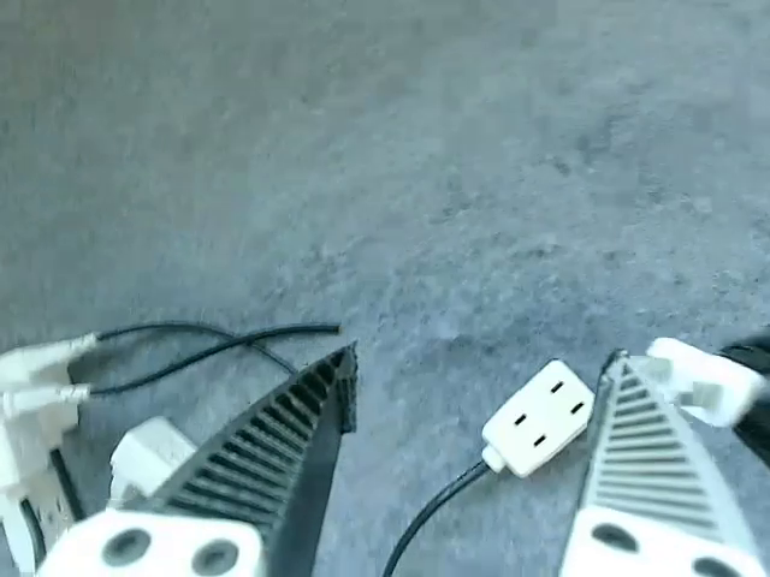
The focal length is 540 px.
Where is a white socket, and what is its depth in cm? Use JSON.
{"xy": [539, 420], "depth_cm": 23.9}
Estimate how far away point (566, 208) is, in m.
0.254
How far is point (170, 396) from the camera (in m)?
0.306
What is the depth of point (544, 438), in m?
0.239
